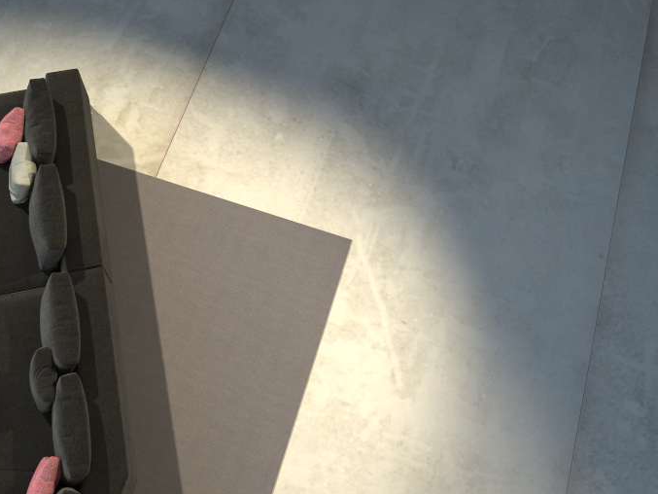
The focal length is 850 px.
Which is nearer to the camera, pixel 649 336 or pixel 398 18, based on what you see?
pixel 649 336

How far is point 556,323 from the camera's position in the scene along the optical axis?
6351 millimetres

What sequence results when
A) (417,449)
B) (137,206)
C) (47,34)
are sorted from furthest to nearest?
1. (47,34)
2. (137,206)
3. (417,449)

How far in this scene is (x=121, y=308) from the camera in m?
6.15

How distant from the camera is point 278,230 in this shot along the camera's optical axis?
642 cm

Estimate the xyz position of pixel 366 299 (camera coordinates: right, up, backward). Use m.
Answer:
(0.28, -0.38, -6.31)

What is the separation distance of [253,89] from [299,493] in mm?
3069

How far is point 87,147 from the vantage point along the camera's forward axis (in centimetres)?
595

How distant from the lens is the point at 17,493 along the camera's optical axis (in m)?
5.32

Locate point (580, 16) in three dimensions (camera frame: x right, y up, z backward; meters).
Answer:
(2.20, 2.01, -7.27)

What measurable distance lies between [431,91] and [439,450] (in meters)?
2.81

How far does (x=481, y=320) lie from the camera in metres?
6.32

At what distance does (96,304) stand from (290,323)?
4.53 ft

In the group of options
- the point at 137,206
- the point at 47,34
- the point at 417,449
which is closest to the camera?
the point at 417,449

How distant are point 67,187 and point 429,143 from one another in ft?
9.13

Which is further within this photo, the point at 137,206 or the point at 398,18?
the point at 398,18

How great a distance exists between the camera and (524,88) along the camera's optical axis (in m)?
6.99

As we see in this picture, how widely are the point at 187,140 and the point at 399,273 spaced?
1.94 metres

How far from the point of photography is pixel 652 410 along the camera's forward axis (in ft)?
20.3

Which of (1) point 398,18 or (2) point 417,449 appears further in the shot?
(1) point 398,18

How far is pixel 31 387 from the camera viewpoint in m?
5.33

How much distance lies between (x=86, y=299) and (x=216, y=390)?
1109 mm

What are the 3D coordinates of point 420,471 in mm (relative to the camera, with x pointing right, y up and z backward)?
(618, -1503, -5950)
